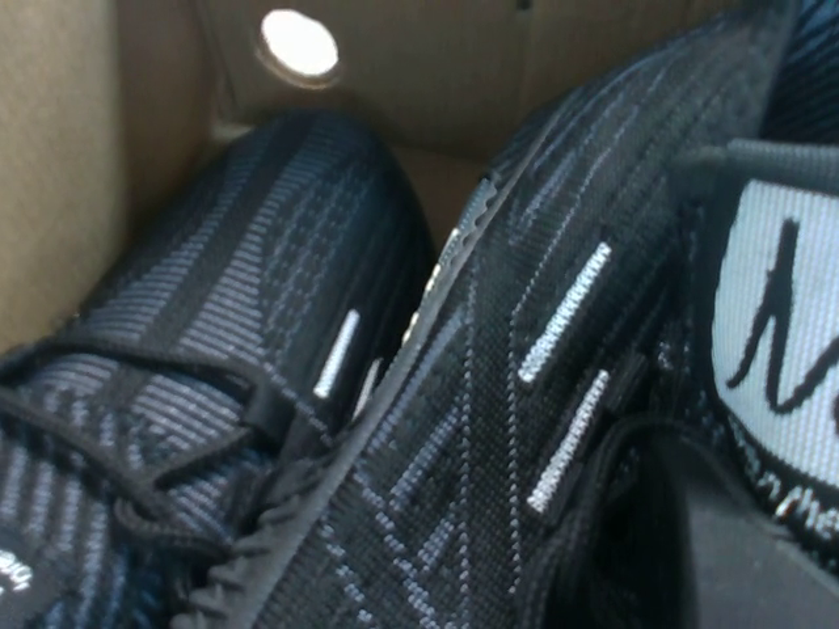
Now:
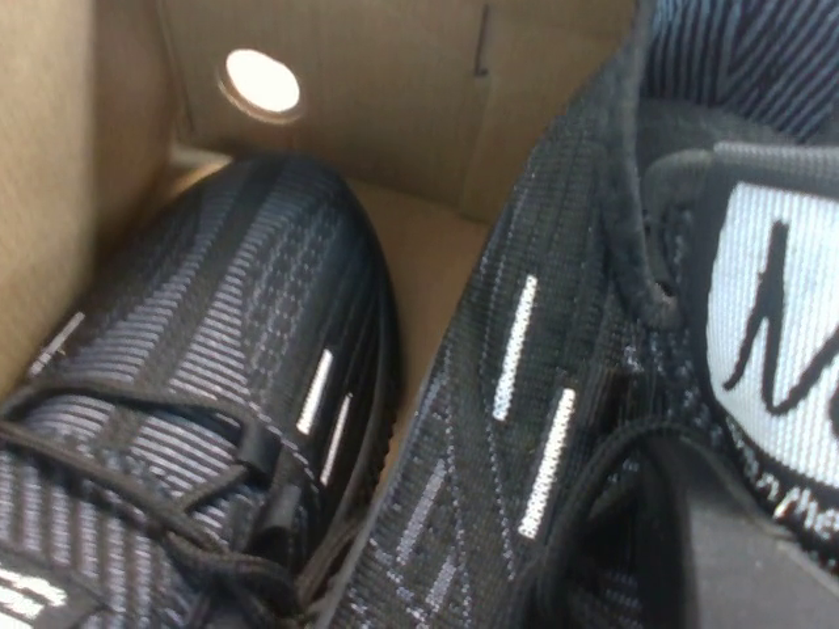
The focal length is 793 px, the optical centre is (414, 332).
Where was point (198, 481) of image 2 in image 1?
[199, 443]
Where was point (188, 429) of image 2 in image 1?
[195, 388]
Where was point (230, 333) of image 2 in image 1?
[247, 292]
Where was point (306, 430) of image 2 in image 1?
[324, 393]
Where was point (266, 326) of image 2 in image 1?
[287, 285]
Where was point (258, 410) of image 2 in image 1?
[273, 372]
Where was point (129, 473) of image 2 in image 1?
[124, 432]
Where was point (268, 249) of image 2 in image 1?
[292, 206]
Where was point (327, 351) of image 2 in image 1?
[352, 311]
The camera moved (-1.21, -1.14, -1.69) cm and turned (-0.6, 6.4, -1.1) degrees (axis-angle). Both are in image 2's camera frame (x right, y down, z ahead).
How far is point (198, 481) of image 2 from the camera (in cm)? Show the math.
In image 1: (199, 443)
Lens distortion: small
Corrected for the turn = (199, 443) rotated by (0.6, -6.4, 1.1) degrees = (99, 433)
Shift in x = 99 − 198 = -99 px
Pixels from centre = 99 − 414 = -315 px
Depth = (focal length × move right − pixels from centre × move ahead) ÷ shift = (793 × (-1.21) − (-315) × (-1.69)) ÷ (-99) = (-959.53 − 532.35) ÷ (-99) = -1491.88 ÷ (-99) = 15.1 cm
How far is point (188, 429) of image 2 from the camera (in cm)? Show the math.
In image 1: (195, 388)
Lens distortion: small
Corrected for the turn = (195, 388) rotated by (0.6, -6.4, 1.1) degrees = (95, 376)
Shift in x = 95 − 188 = -93 px
Pixels from centre = 95 − 414 = -319 px
Depth = (focal length × move right − pixels from centre × move ahead) ÷ shift = (793 × (-1.21) − (-319) × (-1.69)) ÷ (-93) = (-959.53 − 539.11) ÷ (-93) = -1498.64 ÷ (-93) = 16.1 cm
